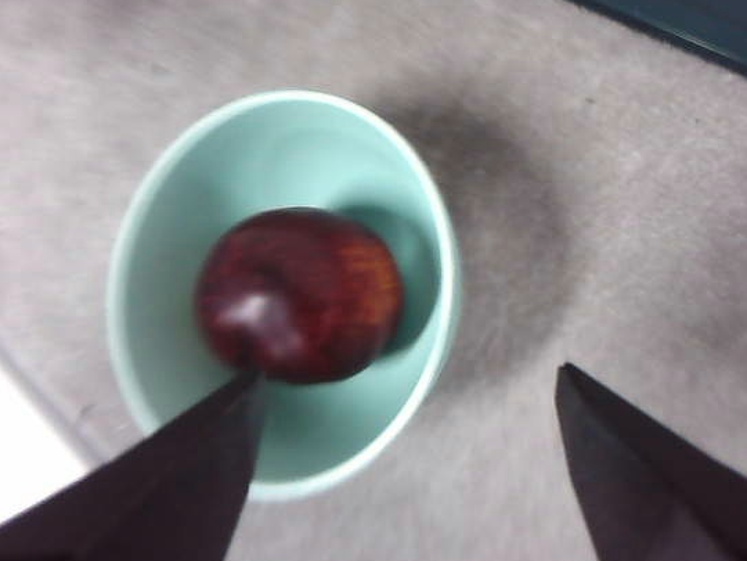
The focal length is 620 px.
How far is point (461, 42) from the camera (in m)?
0.237
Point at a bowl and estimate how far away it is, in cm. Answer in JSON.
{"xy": [162, 266], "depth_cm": 20.9}
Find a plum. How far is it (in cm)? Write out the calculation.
Pixel: (299, 295)
Edge pixels: (204, 267), (397, 323)
Apparent size = sqrt((397 - 204)^2 + (323 - 267)^2) = 201 px
True size: about 6.4 cm
Distance = focal length * true size / apparent size = 620 * 6.4 / 201 = 19.7 cm
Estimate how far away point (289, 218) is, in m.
0.199
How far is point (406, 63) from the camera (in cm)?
24.5
